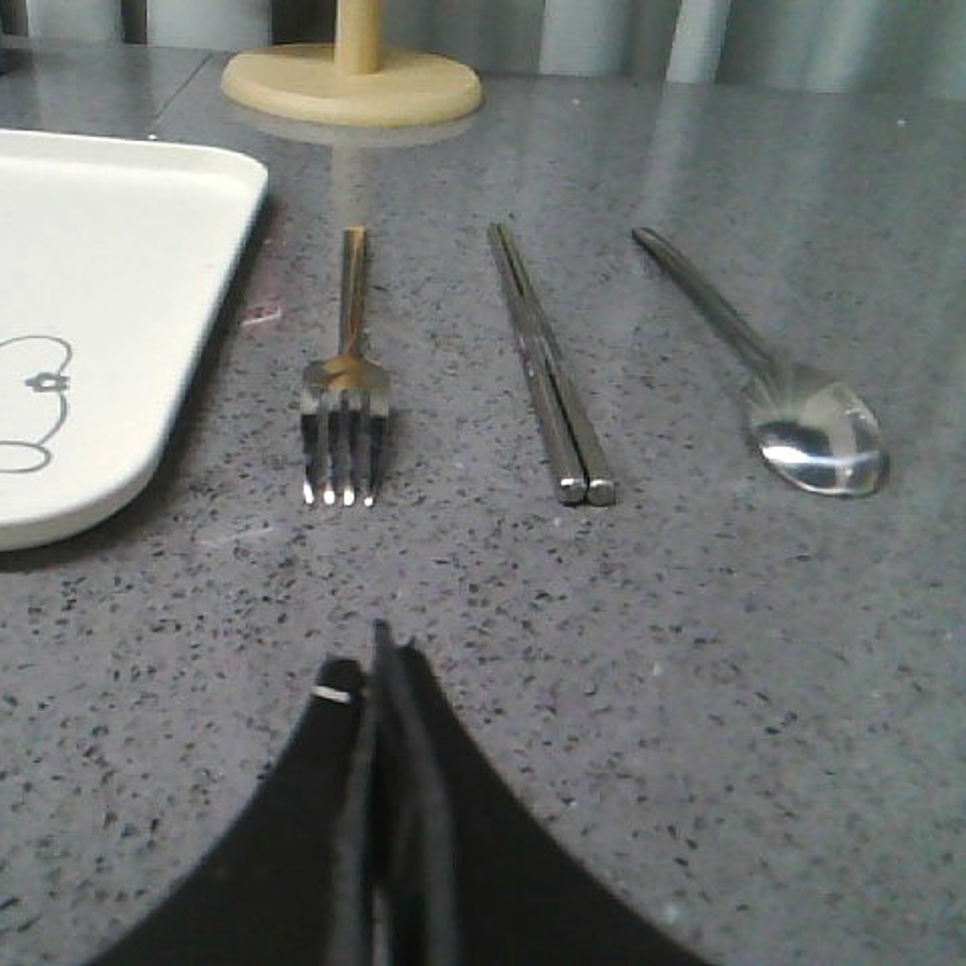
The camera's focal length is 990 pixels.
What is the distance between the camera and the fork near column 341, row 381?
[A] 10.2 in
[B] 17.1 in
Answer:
[A] 10.2 in
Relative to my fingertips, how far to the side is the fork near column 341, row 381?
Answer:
0.4 in to the left
